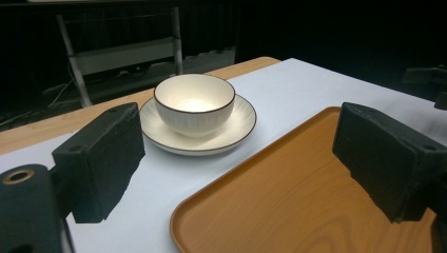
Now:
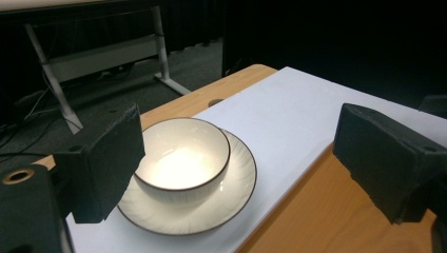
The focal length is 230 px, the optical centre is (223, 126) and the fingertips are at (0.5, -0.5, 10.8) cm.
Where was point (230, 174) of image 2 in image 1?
[234, 120]
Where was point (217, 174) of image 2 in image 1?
[222, 107]
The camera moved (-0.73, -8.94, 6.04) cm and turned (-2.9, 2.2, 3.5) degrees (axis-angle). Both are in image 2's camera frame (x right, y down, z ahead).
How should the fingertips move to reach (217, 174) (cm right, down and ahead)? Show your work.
Match in image 1: (222, 107)
Lens distortion: small
Without the rotation = (222, 107) rotated by (2.9, -2.2, -3.5) degrees = (212, 96)
Parallax in y = 96 - 174 = -78 px
Pixels from centre = 96 - 126 = -30 px
Depth = (focal length · move down - pixels from centre · move ahead) / parallax = (230 · (-8.94) - (-30) · 6.04) / (-78) = (-2056.2 - (-181.2)) / (-78) = -1875 / (-78) = 24.0 cm
Right of the camera = (x - centre x) · depth / focal length = (217 - 223) · 24.0 / 230 = -0.6 cm
Down from the camera = (y - centre y) · depth / focal length = (174 - 126) · 24.0 / 230 = 5.0 cm
From the fingertips = (right, down, depth) - fingertips = (-0.6, 5.0, 24.0) - (0.5, -0.5, 10.8) = (-1.1, 5.5, 13.2) cm
If I closed now, would that point be between the fingertips? no
